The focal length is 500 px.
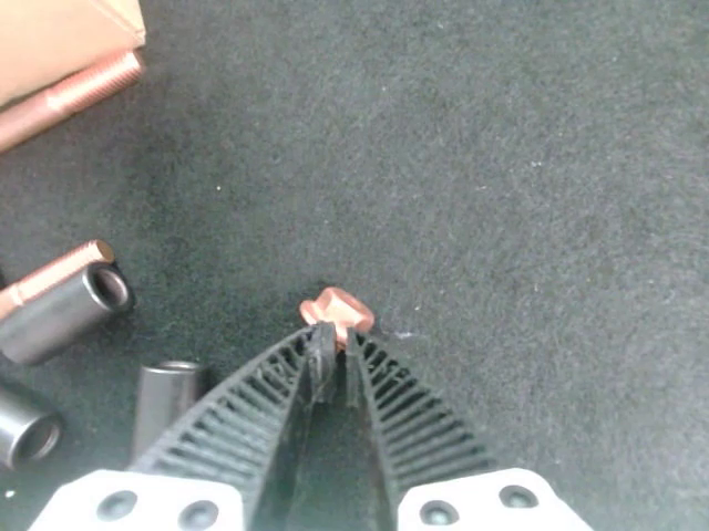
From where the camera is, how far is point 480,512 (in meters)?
0.073

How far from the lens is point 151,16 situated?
166 mm

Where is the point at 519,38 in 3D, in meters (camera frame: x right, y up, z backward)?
(0.043, 0.064, -0.141)

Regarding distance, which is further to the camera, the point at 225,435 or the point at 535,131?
the point at 535,131

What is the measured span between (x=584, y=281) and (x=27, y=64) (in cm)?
17.1

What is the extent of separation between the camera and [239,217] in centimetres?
15.2

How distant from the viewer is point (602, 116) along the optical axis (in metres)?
0.134

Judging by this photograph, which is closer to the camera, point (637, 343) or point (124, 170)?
point (637, 343)

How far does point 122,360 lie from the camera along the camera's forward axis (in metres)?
0.156

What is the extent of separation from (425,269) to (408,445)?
2.35 inches

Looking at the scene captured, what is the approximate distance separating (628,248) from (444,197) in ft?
0.162

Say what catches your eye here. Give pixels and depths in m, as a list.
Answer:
- bolt (338, 309): 0.132 m

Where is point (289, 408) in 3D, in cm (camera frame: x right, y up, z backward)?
(-1.5, -2.9, -10.0)

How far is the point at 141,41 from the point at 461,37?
0.335 feet

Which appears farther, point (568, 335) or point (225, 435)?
point (568, 335)

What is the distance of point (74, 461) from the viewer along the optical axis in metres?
0.156

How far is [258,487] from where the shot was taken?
8.0cm

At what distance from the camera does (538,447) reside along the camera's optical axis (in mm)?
129
